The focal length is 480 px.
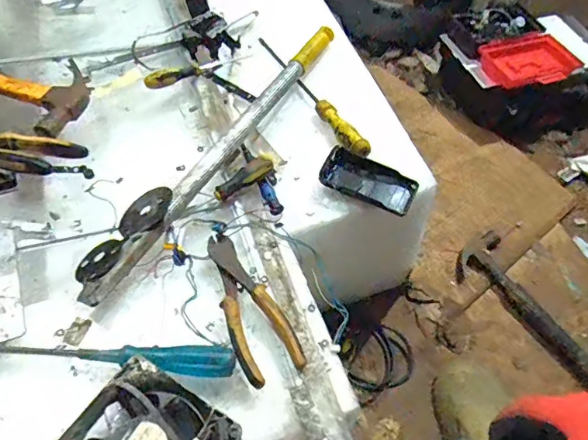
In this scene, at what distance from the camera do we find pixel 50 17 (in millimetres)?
771

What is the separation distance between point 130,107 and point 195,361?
40.8 centimetres

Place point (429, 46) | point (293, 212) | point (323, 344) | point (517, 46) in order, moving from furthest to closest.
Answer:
point (429, 46) > point (517, 46) > point (293, 212) > point (323, 344)

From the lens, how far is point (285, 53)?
74.1 cm

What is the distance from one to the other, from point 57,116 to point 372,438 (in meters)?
0.621

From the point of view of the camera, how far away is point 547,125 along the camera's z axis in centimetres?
113.7

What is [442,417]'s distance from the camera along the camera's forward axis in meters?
0.717

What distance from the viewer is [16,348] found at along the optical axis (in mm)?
447

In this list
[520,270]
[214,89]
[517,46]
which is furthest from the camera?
[517,46]

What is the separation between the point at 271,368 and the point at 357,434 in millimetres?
310

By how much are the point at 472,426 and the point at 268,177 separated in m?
0.470

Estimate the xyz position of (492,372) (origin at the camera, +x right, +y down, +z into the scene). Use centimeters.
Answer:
(33.0, 25.3, 78.9)

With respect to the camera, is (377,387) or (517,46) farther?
(517,46)

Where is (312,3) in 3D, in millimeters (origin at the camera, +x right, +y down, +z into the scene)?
(31, -363, 797)

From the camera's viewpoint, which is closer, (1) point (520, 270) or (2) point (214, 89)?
(2) point (214, 89)

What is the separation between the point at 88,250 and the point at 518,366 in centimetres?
70.1

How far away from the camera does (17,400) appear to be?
428 millimetres

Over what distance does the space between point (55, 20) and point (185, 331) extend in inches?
23.44

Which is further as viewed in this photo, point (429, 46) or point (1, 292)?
point (429, 46)

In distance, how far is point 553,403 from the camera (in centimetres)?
28.8

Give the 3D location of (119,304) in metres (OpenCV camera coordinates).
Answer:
(-0.181, 0.088, 0.491)

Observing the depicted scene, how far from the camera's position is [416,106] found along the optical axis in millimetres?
1242

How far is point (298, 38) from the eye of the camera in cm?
75.1
